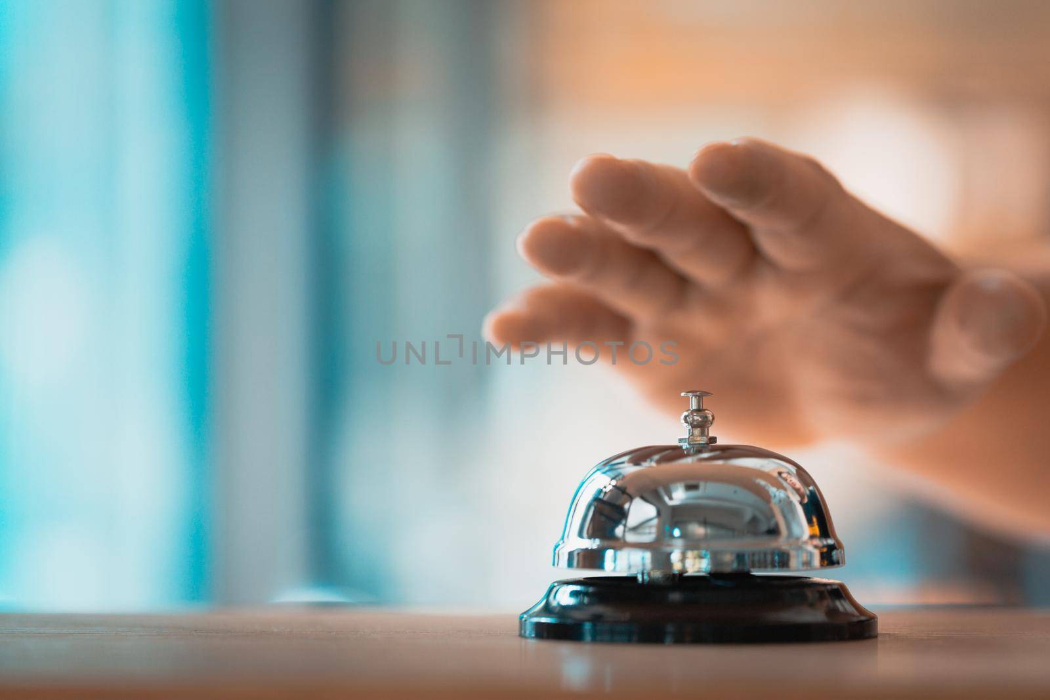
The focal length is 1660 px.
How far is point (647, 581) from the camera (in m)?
0.403
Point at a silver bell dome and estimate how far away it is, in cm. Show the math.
Location: (697, 511)
Endpoints: (569, 511), (829, 515)
Size in pixels = √((829 - 569)² + (515 - 511)²) = 260 px
Real size ≈ 6.4 cm
Distance = focal length × real size / size in pixels = 1660 × 6.4 / 260 = 40.9 cm
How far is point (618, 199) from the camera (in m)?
0.476
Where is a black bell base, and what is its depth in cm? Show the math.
Location: (698, 612)
Endpoints: (519, 618), (869, 612)
Size in pixels = √((869 - 519)² + (618 - 612)²) = 350 px
Real size ≈ 8.3 cm
Distance = focal length × real size / size in pixels = 1660 × 8.3 / 350 = 39.4 cm
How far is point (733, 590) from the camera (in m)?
0.391
